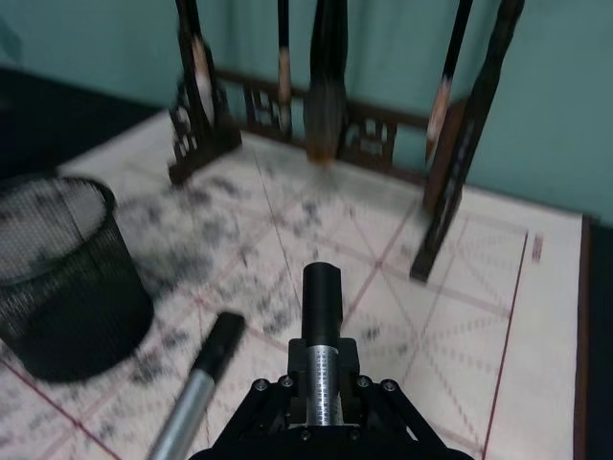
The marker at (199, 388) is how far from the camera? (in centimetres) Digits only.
21.3

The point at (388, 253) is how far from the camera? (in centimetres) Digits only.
31.0

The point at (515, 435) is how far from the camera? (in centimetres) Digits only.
20.4

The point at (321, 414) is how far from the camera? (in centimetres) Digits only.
13.8

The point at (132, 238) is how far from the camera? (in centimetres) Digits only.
32.6

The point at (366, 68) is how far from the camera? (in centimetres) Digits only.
37.5

